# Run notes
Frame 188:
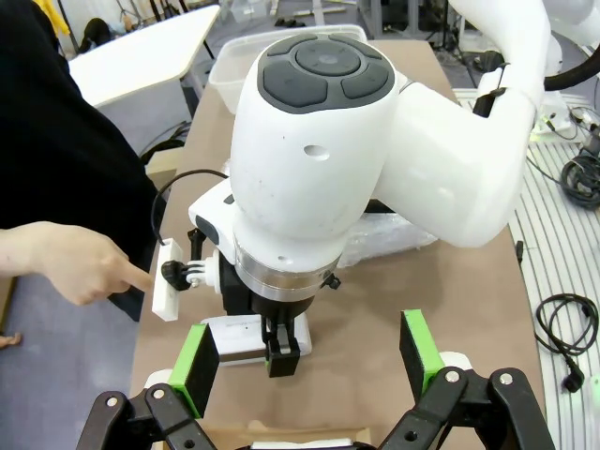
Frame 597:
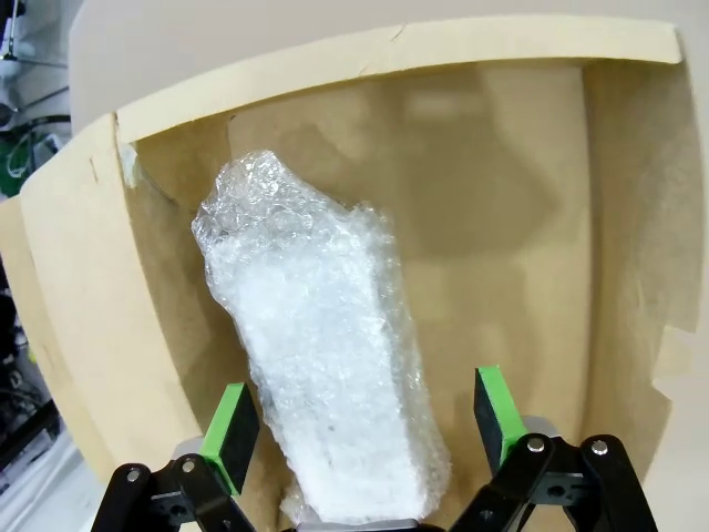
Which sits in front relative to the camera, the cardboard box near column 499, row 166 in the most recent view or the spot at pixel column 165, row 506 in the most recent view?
The spot at pixel column 165, row 506 in the most recent view.
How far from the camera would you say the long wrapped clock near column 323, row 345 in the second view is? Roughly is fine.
~13 cm.
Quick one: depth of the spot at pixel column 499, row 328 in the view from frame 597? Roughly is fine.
~20 cm.
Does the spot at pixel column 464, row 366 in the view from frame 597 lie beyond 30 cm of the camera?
No.
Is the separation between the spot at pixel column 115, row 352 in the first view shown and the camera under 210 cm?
Yes.
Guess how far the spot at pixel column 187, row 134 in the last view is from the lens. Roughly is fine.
~15 cm.
